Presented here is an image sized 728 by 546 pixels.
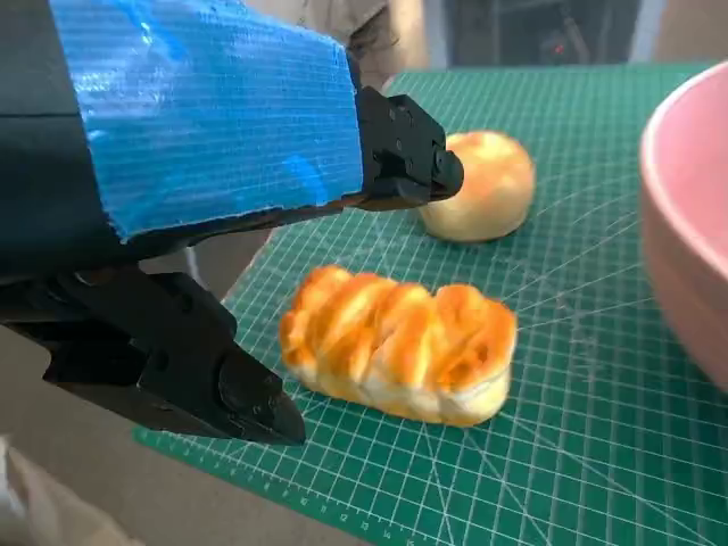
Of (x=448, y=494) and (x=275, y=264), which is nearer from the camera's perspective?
(x=448, y=494)

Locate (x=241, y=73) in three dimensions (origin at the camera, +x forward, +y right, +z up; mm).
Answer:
(61, -17, 28)

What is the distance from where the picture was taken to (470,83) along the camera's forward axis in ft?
1.407

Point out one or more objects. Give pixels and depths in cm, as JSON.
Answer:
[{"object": "round bun", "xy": [479, 184], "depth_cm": 25.5}, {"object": "braided bread loaf", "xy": [399, 356], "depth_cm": 18.6}]

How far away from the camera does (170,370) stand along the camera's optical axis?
0.077 meters

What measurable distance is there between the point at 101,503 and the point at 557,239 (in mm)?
277

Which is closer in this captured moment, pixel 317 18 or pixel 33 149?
pixel 33 149

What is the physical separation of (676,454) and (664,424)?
0.012 meters

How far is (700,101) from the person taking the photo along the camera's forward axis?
18.5cm

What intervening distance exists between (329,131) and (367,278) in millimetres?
145

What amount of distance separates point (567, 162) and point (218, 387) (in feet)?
1.003

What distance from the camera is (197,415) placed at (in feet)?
0.265

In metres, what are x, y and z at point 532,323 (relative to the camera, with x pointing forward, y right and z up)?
(0.229, 0.088, -0.025)

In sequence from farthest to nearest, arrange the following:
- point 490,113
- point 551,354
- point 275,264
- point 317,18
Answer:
point 317,18 > point 490,113 > point 275,264 > point 551,354

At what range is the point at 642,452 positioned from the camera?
0.579 ft

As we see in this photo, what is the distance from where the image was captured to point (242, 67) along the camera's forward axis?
6.1cm

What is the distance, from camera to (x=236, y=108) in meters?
0.060

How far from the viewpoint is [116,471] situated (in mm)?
215
